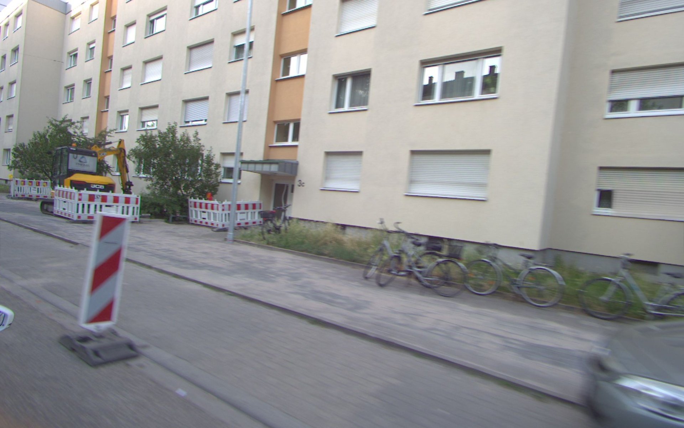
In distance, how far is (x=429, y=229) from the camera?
10804 mm

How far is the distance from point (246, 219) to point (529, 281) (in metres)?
11.1

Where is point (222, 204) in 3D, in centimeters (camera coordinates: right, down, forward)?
(-571, -84, 1657)

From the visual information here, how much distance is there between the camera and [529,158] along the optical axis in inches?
364

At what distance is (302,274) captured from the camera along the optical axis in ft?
24.4

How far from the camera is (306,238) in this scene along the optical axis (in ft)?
34.9

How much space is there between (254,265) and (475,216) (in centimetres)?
622

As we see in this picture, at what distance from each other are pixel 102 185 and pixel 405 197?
1164 cm

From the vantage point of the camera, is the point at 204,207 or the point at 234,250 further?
the point at 204,207

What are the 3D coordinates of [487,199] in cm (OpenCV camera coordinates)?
(404, -65, 982)

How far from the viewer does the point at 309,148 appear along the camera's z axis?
13661 millimetres

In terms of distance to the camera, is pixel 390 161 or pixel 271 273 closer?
pixel 271 273

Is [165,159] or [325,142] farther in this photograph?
[165,159]

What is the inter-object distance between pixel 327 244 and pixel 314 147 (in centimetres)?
442

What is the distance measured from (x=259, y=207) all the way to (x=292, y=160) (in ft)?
7.87

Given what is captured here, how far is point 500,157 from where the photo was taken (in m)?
9.66

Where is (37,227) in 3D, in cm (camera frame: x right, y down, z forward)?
(-893, 10, 1024)

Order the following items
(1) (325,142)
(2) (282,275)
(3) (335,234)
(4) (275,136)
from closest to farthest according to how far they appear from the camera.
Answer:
(2) (282,275)
(3) (335,234)
(1) (325,142)
(4) (275,136)

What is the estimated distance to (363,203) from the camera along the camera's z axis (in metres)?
12.2

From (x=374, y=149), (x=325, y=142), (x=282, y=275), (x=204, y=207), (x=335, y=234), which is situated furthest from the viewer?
(x=204, y=207)

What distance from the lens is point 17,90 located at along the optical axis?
94.2 ft

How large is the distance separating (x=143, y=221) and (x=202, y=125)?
5.96 meters

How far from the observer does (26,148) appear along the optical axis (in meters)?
29.0
